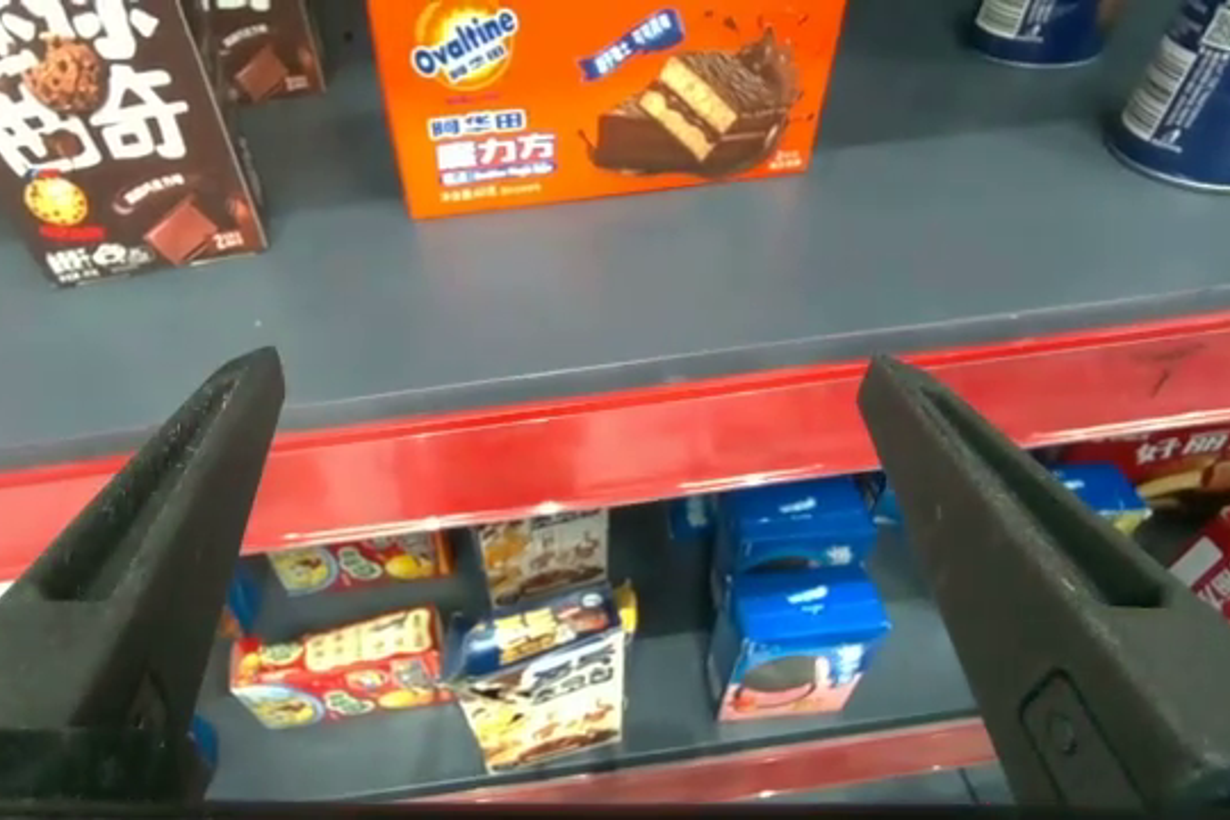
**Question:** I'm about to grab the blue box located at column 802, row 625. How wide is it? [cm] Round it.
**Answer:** That'd be about 12 centimeters.

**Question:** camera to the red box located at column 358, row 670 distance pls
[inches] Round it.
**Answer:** Somewhere near 21 inches.

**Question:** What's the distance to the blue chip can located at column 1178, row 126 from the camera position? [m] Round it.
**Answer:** It's 0.31 meters away.

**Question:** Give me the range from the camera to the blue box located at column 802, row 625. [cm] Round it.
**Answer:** Its depth is about 51 centimeters.

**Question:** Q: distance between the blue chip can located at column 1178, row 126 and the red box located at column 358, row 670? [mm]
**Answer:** I get 534 millimeters.

